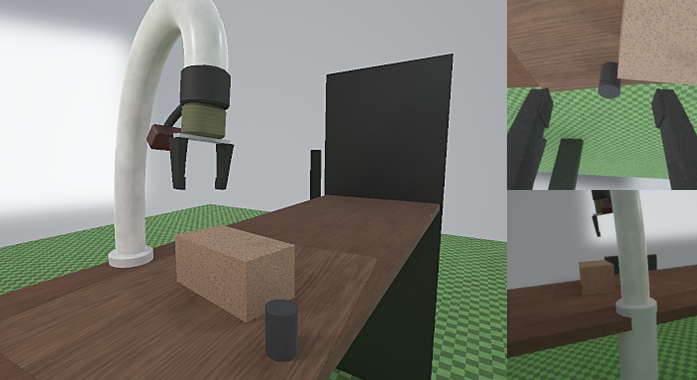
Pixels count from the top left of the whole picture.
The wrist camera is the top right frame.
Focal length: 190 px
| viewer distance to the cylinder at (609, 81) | 11.7 in |
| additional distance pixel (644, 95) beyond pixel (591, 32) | 64.6 in |
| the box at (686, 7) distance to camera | 6.0 in |
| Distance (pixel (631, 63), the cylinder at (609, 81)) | 3.6 in |
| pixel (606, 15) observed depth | 10.1 in |
